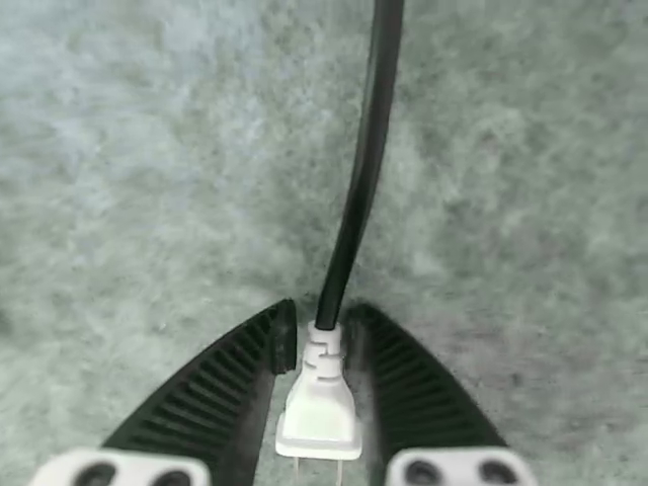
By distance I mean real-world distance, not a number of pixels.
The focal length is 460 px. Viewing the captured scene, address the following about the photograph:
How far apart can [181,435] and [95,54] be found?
84mm

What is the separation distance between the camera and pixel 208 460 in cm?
7.9

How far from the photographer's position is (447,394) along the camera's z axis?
93 mm

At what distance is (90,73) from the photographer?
10.4 centimetres

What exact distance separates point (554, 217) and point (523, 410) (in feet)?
0.196

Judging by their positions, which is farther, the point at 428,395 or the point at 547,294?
the point at 547,294

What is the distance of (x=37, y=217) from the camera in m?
0.116

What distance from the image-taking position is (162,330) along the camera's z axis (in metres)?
0.127

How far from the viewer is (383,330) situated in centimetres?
11.2

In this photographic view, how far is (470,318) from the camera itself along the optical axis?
125 mm

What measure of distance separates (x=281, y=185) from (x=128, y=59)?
44mm

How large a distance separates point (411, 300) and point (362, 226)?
1.08 inches

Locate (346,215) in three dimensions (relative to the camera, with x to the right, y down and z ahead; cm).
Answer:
(0.3, -0.7, 10.9)

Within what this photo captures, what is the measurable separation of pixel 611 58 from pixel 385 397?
89 millimetres

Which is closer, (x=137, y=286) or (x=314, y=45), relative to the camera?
(x=314, y=45)

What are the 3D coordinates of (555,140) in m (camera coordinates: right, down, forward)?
(0.052, -0.024, 0.108)

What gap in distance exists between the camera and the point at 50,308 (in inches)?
4.93

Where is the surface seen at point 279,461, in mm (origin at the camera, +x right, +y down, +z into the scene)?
(-17, 68, 143)

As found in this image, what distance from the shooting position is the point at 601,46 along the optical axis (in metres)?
0.101

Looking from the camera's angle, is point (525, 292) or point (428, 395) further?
point (525, 292)

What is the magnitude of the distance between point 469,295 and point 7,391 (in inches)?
5.40
